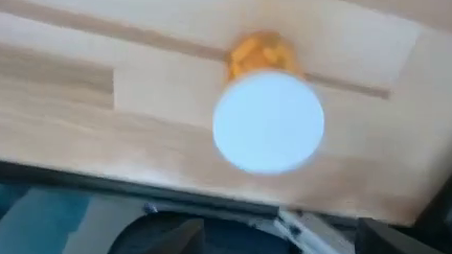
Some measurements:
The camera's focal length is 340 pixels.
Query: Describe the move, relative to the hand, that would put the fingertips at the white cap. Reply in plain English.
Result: Go 0.3cm left, 3.0cm up and 3.6cm forward.
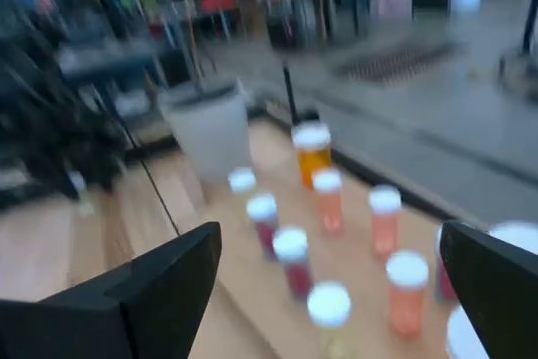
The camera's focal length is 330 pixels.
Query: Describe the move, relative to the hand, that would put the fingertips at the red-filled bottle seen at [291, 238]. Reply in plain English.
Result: Go 1.9cm left, 7.5cm down and 12.5cm forward.
